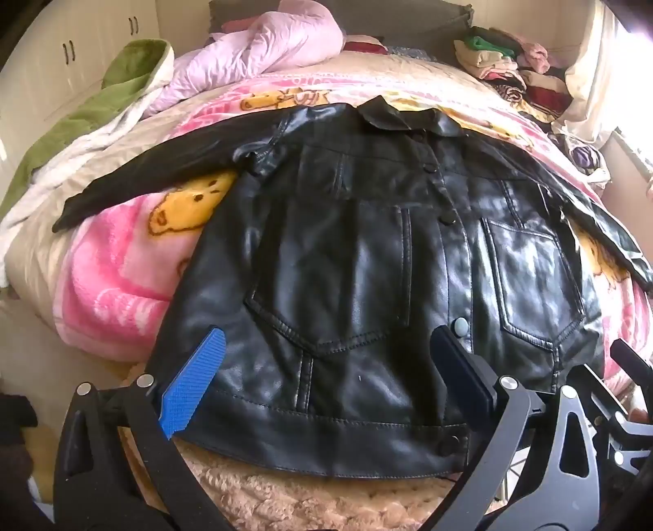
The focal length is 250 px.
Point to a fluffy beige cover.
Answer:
(306, 502)

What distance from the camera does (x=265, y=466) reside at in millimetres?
110

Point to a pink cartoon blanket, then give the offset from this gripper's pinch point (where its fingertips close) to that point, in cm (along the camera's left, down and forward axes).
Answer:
[122, 278], offset (22.5, -1.4, 7.9)

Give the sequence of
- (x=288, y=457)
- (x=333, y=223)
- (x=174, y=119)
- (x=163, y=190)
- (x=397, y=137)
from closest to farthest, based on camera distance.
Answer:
1. (x=288, y=457)
2. (x=333, y=223)
3. (x=163, y=190)
4. (x=397, y=137)
5. (x=174, y=119)

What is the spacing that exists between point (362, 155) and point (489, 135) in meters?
0.37

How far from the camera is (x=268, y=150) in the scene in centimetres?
30.2

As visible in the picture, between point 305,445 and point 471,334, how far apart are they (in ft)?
0.50

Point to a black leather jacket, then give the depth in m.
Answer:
(367, 253), 0.212 m

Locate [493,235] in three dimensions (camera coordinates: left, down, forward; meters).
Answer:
(-0.180, -0.027, 0.227)

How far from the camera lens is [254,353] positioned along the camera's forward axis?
164mm

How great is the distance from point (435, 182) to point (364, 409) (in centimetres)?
26.4

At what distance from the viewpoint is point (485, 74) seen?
1048mm

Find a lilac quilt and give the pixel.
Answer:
(265, 44)

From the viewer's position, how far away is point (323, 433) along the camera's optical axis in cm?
13.4

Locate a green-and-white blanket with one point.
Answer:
[102, 106]

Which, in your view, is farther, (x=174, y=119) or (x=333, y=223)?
(x=174, y=119)

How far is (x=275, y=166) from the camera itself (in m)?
0.30

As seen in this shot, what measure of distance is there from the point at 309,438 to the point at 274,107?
1.810ft

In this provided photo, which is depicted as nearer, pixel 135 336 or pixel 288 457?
pixel 288 457

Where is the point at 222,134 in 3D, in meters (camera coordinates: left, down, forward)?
(0.158, -0.191, 0.326)

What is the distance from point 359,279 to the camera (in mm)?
201

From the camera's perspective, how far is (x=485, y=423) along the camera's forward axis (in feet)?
0.18
